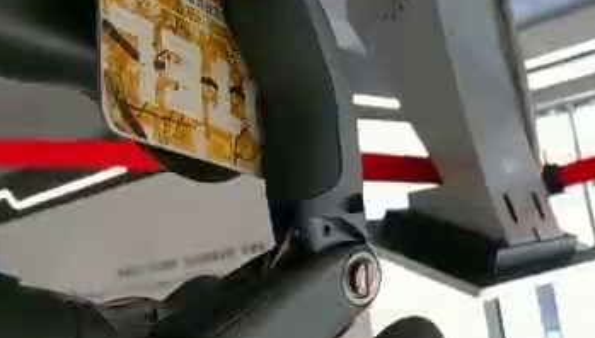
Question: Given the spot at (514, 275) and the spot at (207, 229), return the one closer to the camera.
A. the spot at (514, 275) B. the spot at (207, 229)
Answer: A

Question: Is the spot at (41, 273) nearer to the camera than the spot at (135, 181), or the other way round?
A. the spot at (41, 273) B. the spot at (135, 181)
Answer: B

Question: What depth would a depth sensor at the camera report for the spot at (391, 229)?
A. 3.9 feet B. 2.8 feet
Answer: A

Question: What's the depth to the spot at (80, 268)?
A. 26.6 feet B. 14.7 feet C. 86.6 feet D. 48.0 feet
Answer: B

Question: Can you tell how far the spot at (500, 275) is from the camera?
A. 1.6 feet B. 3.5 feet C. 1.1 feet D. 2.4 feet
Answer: B

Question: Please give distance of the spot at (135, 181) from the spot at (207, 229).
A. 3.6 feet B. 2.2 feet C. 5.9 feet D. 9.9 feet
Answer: B

